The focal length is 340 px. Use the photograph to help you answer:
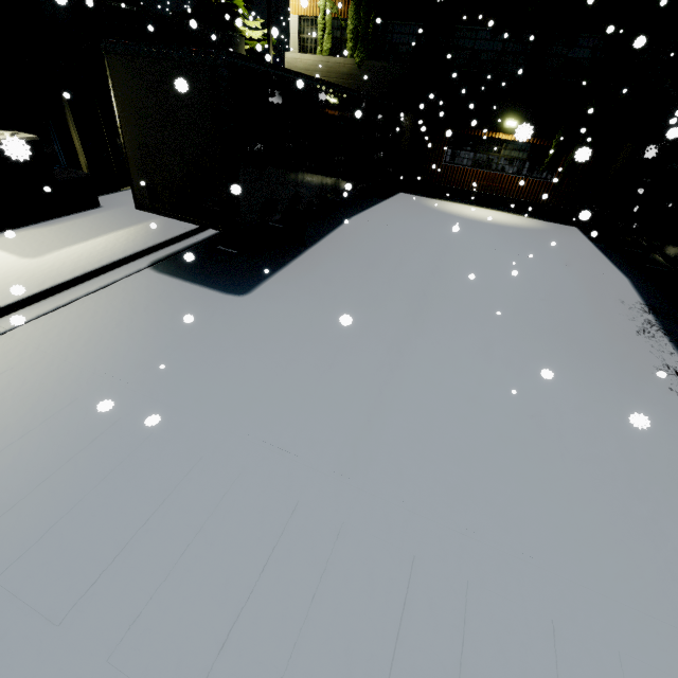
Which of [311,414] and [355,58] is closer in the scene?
[311,414]

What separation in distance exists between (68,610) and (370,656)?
2.75 m

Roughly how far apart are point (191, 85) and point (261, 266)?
4.01 m

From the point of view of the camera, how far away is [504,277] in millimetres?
9820

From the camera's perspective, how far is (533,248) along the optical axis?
12.4 meters

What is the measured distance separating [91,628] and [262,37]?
23569mm

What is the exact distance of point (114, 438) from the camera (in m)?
4.50

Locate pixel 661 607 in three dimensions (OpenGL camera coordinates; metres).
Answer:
(3.37, -2.80, -3.54)

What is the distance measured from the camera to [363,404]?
5383 mm

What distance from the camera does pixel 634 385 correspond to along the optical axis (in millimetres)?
6426

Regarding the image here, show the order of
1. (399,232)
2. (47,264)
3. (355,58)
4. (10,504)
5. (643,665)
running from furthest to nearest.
1. (355,58)
2. (399,232)
3. (47,264)
4. (10,504)
5. (643,665)

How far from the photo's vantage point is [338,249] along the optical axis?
10281 mm

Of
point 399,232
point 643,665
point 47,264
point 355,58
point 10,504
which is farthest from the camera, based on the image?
point 355,58

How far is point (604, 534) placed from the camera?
4082 millimetres

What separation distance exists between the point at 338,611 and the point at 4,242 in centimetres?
1052

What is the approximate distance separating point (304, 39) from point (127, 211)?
14517 mm

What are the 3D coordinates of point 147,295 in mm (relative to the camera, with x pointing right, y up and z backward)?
(-4125, 948, -7312)

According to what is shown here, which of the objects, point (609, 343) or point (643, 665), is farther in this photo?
point (609, 343)

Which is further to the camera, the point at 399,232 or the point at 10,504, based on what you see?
the point at 399,232

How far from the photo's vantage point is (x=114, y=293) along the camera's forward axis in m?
7.23

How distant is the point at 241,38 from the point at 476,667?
2078 cm

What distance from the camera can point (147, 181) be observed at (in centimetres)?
692

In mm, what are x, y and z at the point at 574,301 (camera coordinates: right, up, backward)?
(6252, 998, -8992)
